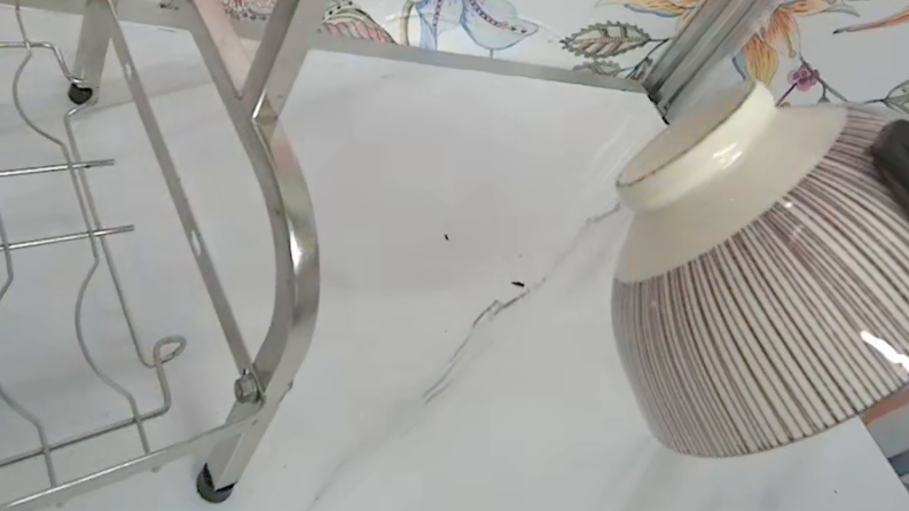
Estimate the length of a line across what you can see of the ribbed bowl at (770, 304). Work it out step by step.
Real span ≈ 7.7 cm
Opposite edges: (613, 329), (898, 205)
Span in the image = √((898 − 613)² + (329 − 205)²) = 311 px
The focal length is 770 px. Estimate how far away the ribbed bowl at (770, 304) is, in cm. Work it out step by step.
Depth = focal length × real span ÷ span in the image = 770 × 7.7 ÷ 311 = 19.1 cm
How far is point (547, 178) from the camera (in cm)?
60.2
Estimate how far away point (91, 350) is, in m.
0.357
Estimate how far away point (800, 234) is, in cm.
18.1
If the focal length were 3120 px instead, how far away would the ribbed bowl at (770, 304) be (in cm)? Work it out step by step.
Depth = focal length × real span ÷ span in the image = 3120 × 7.7 ÷ 311 = 77.2 cm
